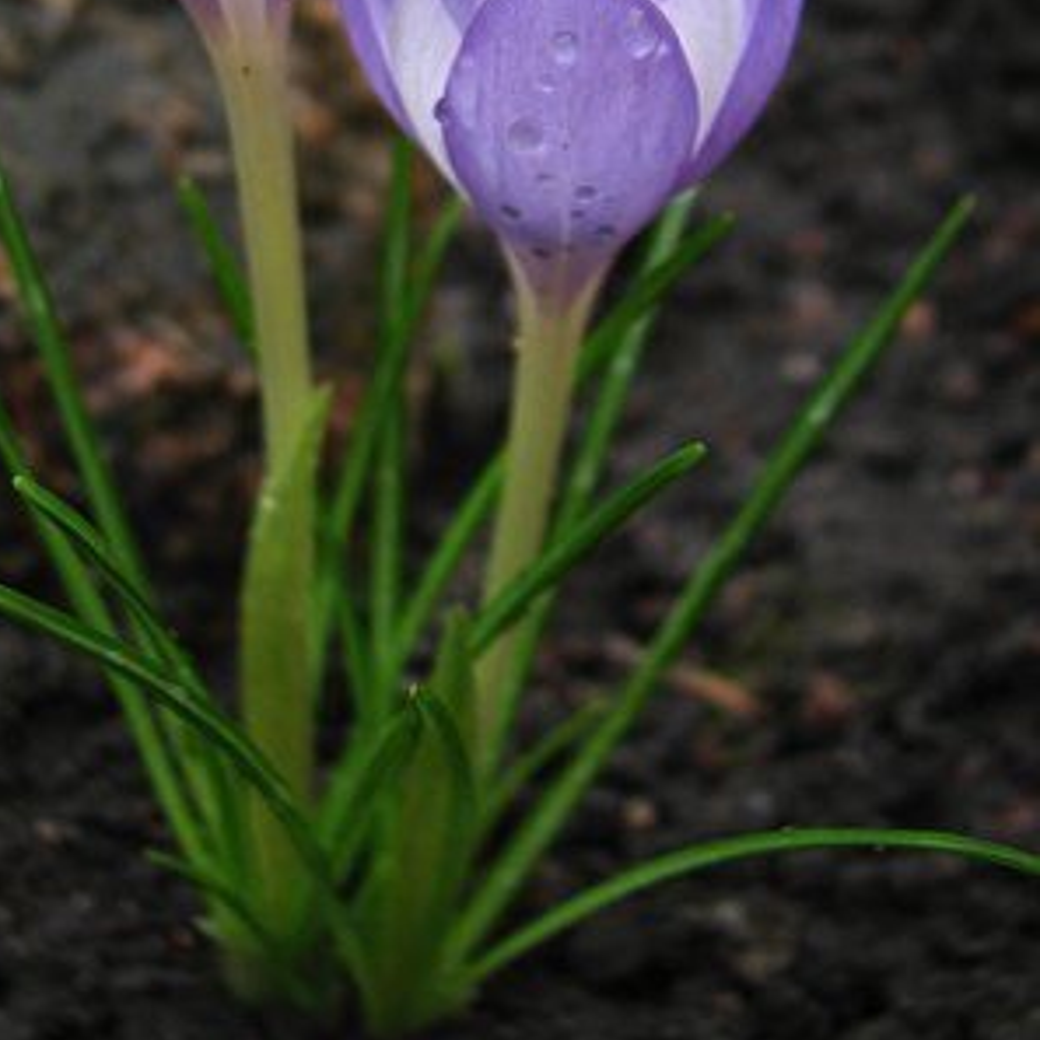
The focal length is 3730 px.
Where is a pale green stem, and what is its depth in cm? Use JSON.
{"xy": [281, 428], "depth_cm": 30.4}
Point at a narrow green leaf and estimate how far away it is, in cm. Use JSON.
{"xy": [702, 586], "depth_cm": 31.8}
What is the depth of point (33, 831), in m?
0.339
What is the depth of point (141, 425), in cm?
36.7
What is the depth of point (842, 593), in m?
0.385
